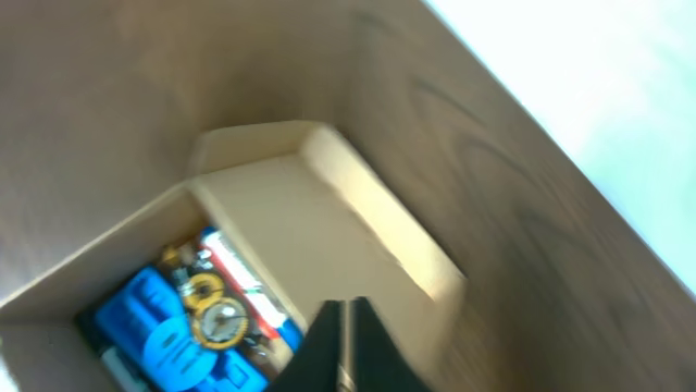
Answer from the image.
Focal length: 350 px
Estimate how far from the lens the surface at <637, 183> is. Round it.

The camera is 0.38 m from the surface at <637, 183>.

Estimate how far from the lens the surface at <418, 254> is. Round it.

The camera is 0.33 m from the surface at <418, 254>.

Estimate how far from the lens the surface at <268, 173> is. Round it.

The camera is 0.29 m from the surface at <268, 173>.

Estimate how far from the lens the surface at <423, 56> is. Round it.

The camera is 0.44 m from the surface at <423, 56>.

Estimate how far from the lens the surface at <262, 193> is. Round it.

The camera is 0.27 m from the surface at <262, 193>.

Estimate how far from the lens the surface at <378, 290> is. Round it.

The camera is 0.29 m from the surface at <378, 290>.

